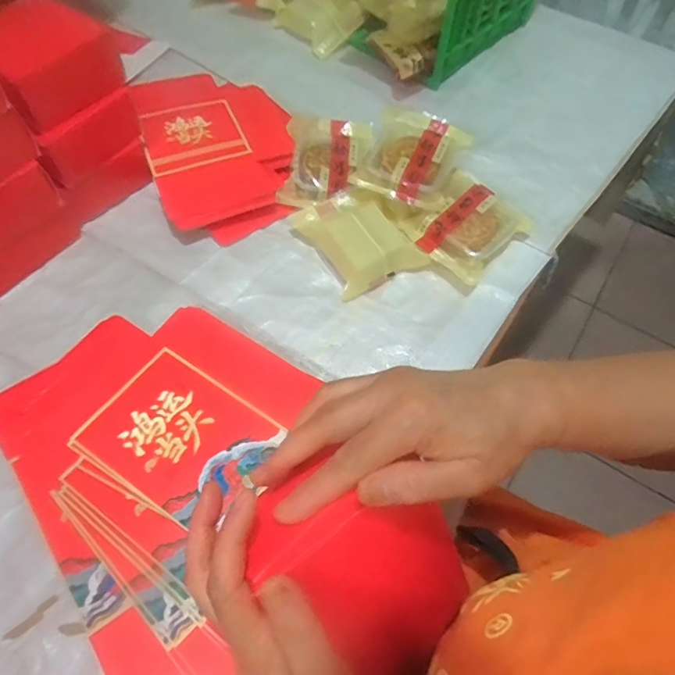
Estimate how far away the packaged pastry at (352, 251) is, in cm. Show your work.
Edges: (291, 217), (430, 262)
Real size ≈ 16.3 cm
Size in the image = √((430 − 291)² + (262 − 217)²) = 146 px
Focal length ≈ 520 px
Distance = focal length × real size ÷ size in the image = 520 × 16.3 ÷ 146 = 58.1 cm
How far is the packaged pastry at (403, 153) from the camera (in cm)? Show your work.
Edges: (432, 115), (391, 199)
Real size ≈ 10.8 cm
Size in the image = √((432 − 391)² + (199 − 115)²) = 93 px
Distance = focal length × real size ÷ size in the image = 520 × 10.8 ÷ 93 = 60.4 cm
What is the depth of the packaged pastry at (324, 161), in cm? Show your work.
Edges: (316, 117), (301, 208)
Real size ≈ 11.5 cm
Size in the image = √((316 − 301)² + (208 − 117)²) = 92 px
Distance = focal length × real size ÷ size in the image = 520 × 11.5 ÷ 92 = 65.0 cm
